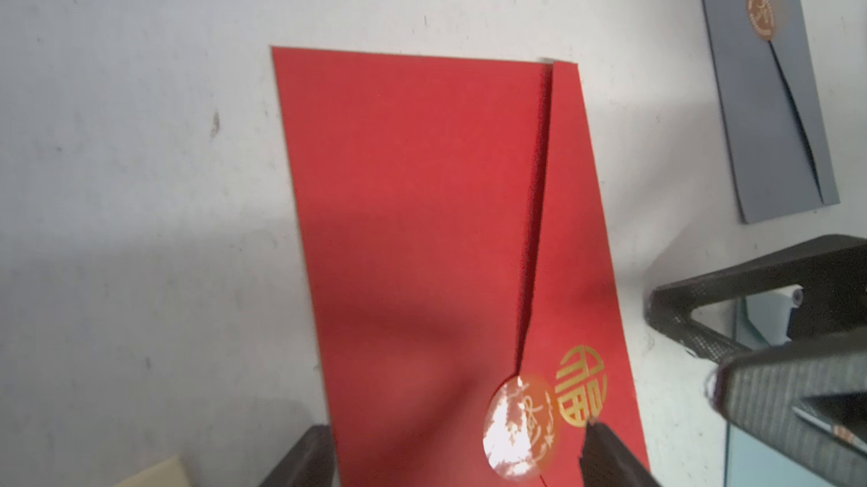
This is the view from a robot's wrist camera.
[request] Suppose someone at the camera is told the envelope seen at (449, 199) is rightward of the round orange seal seen at (761, 12). Were they told the truth?
[reply] No
[request] Which direction, left or right from the camera's perspective, does the round orange seal seen at (761, 12) travel if someone pushes it directly toward the envelope seen at (449, 199)?
[reply] Left
